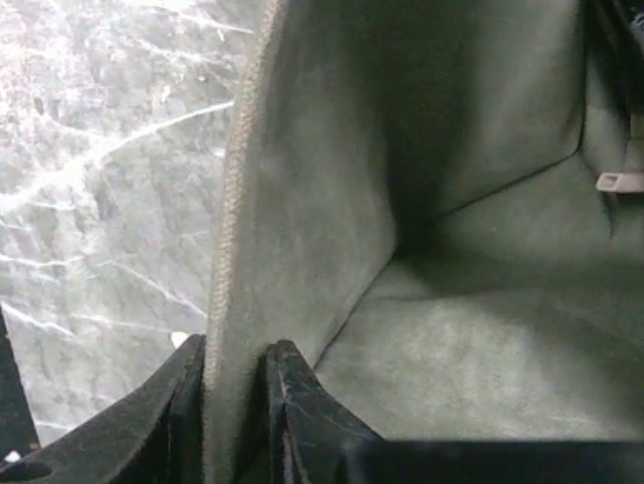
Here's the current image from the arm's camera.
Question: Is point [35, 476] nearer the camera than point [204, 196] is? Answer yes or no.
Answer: Yes

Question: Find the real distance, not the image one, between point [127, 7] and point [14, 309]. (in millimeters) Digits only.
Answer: 132

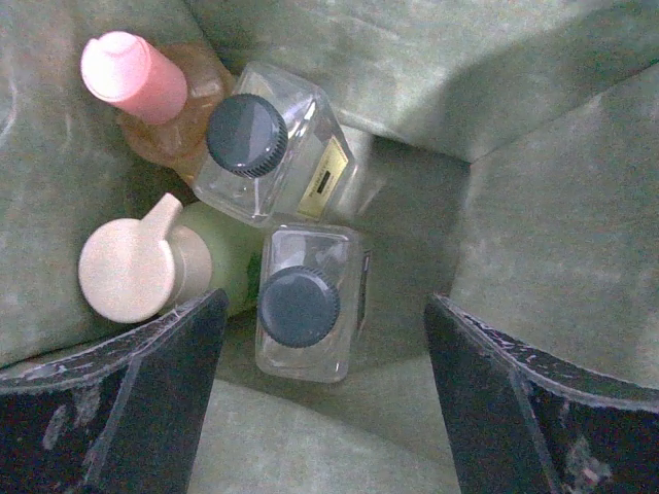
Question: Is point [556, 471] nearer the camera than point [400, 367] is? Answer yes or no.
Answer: Yes

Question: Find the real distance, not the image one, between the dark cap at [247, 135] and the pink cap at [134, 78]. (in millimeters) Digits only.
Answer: 49

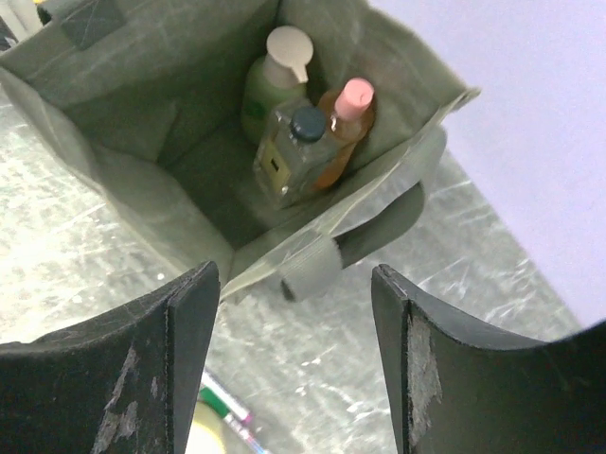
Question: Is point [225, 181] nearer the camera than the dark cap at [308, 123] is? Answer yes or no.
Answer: No

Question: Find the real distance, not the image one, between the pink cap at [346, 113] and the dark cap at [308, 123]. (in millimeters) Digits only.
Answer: 41

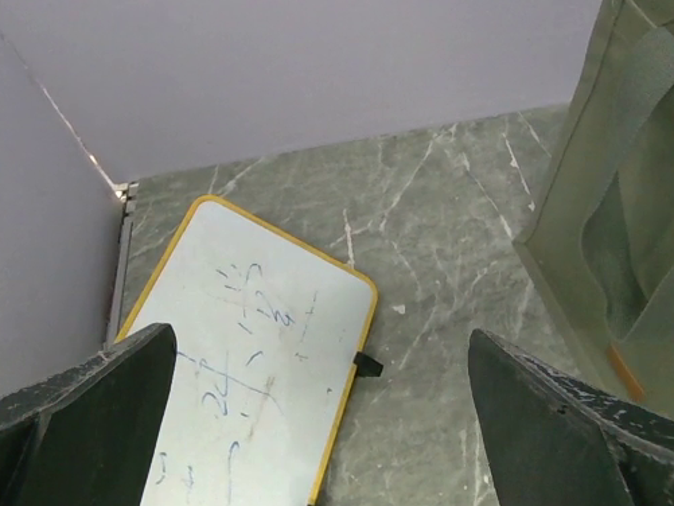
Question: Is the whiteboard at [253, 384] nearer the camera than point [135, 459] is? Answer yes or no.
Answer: No

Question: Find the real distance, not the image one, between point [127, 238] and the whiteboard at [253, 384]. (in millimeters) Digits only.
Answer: 326

